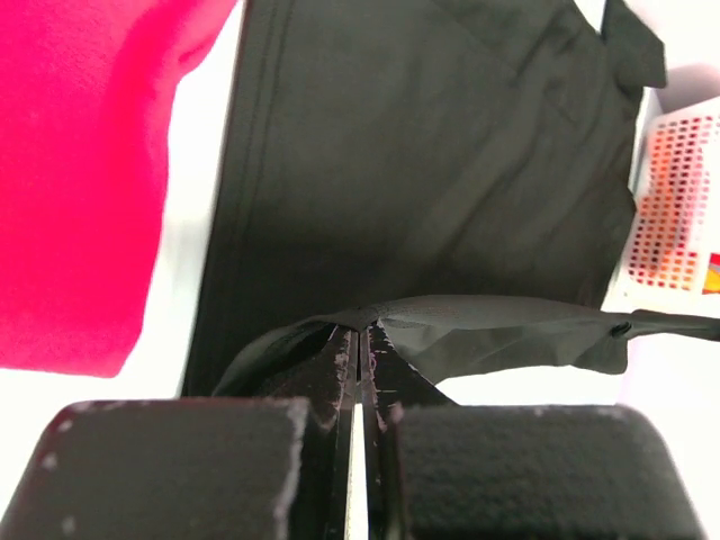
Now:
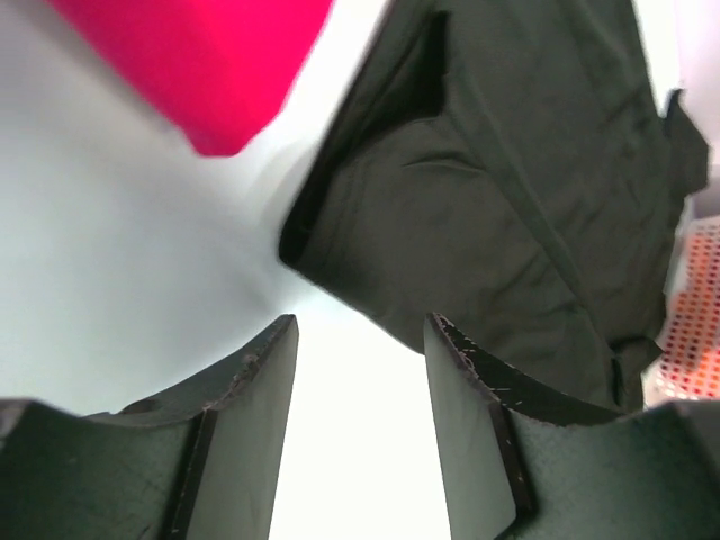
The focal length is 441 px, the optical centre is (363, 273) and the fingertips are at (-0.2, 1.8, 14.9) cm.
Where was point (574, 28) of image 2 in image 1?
[452, 11]
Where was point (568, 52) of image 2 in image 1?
[452, 35]
